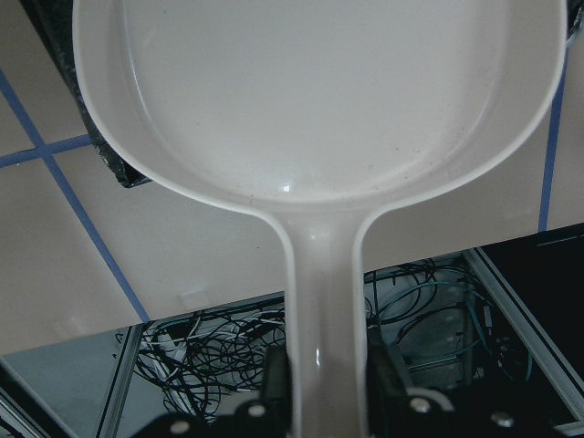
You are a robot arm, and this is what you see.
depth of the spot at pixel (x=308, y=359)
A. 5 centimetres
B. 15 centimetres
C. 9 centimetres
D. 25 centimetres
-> B. 15 centimetres
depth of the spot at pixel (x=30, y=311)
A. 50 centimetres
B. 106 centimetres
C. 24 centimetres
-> A. 50 centimetres
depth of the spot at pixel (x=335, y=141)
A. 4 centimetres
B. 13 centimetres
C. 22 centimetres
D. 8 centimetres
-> C. 22 centimetres
